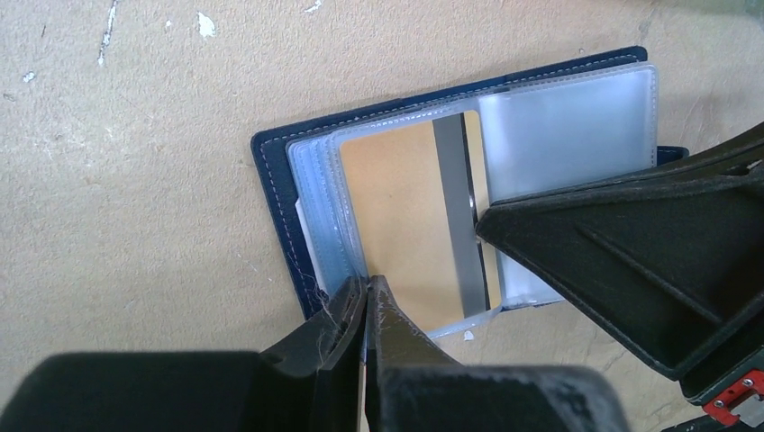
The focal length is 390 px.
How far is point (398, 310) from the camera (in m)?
0.104
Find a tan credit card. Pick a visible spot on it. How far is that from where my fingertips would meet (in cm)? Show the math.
Where the fingertips would meet: pixel (367, 285), depth ≈ 14.8 cm
Tan credit card: pixel (414, 211), depth ≈ 14.6 cm
Forward = object depth − fingertip depth = 14.6 − 14.8 = -0.2 cm
Right of the fingertips ≈ 1.8 cm
Down from the fingertips ≈ -2.8 cm
Distance = √(forward² + right² + down²) = √((-0.2)² + 1.8² + (-2.8)²) = 3.3 cm
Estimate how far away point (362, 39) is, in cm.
14.2
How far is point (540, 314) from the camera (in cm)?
19.5
